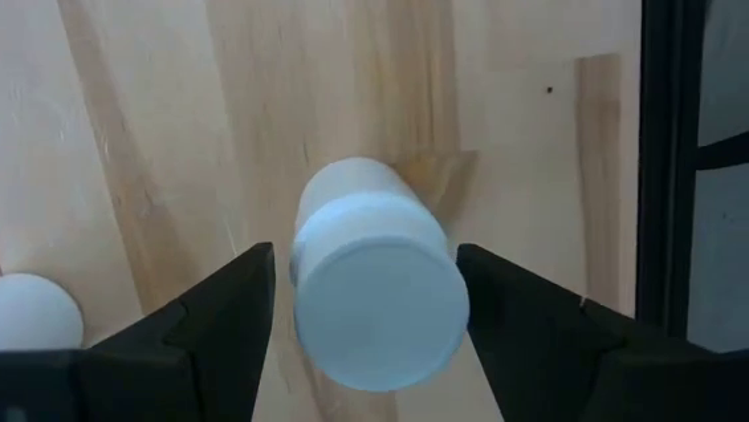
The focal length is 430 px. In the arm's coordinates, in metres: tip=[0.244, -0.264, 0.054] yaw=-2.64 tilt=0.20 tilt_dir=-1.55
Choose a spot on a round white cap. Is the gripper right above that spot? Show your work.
Round white cap: pixel (371, 278)
Where the gripper would land: (368, 262)
Gap right in the picture: about -0.002 m
Gap up in the picture: about 0.002 m
Picture right, in the arm's axes = (cos(yaw), sin(yaw)) = (cos(-2.64), sin(-2.64)) = (-0.877, -0.481)
Picture up, in the arm's axes = (-sin(yaw), cos(yaw)) = (0.481, -0.877)
Move = gap right * picture right + gap up * picture up = -0.002 * (-0.877, -0.481) + 0.002 * (0.481, -0.877) = (0.003, -0.001) m
Goal = tip + move = (0.244, -0.264) + (0.003, -0.001) = (0.247, -0.265) m
Length of the move = sqrt(0.003^2 + (-0.001)^2) = 0.003 m
Lined up (within 0.02 m)? 0.003 < 0.02, so yes
